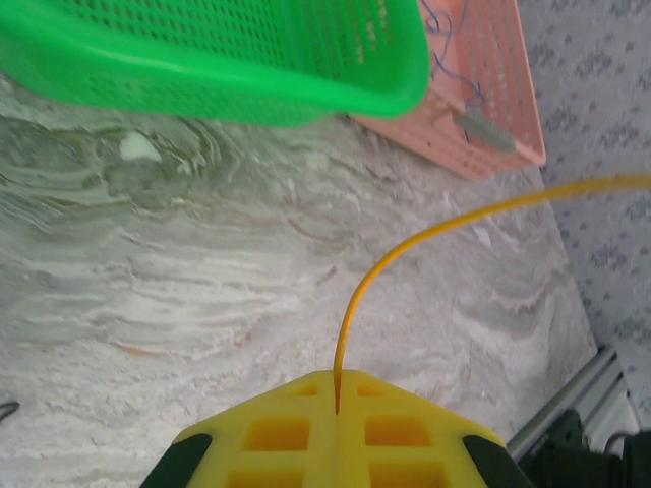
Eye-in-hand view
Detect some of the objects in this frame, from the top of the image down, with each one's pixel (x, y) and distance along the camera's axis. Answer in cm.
- blue wire: [433, 14]; 50.1 cm
- green plastic basket: [270, 62]; 30.4 cm
- pink plastic basket: [477, 117]; 32.4 cm
- gray plastic object: [473, 122]; 32.5 cm

